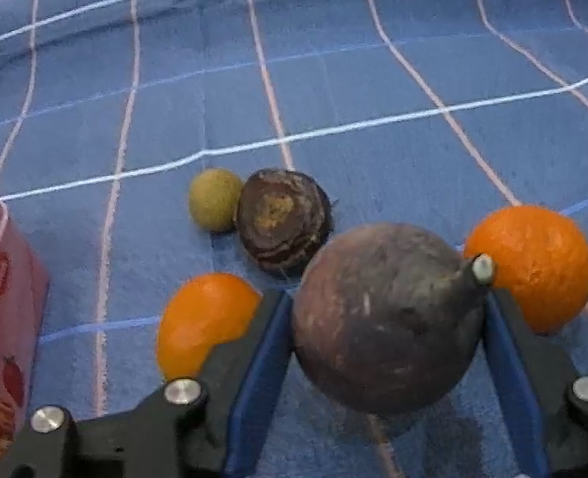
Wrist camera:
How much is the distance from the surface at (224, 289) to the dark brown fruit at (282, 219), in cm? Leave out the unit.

3.9

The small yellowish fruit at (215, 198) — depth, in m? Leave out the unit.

0.186

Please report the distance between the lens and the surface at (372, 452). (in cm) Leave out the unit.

13.1

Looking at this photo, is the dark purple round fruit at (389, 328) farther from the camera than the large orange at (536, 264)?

No.

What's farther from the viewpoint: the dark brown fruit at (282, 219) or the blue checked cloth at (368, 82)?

blue checked cloth

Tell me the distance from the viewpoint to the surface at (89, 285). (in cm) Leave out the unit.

18.5

